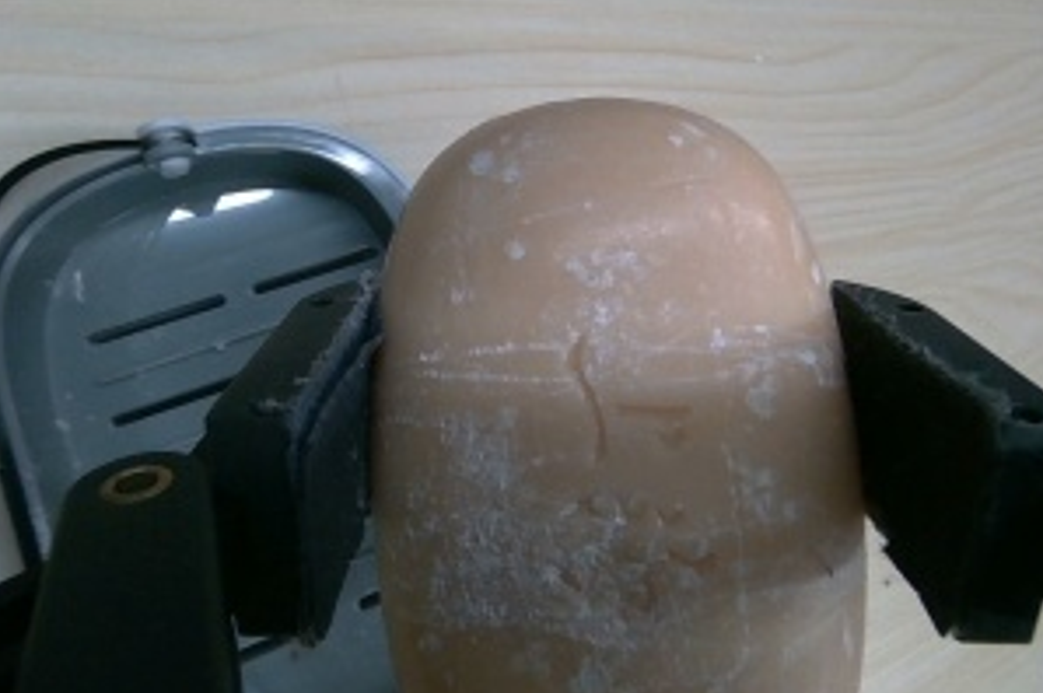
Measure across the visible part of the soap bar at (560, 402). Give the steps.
True size ≈ 5.1 cm
Edges: (376, 402), (845, 402)
Size in the image = 845 - 376 = 469 px
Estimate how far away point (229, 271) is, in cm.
18.2
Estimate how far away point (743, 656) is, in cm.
7.4
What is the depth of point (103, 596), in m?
0.055
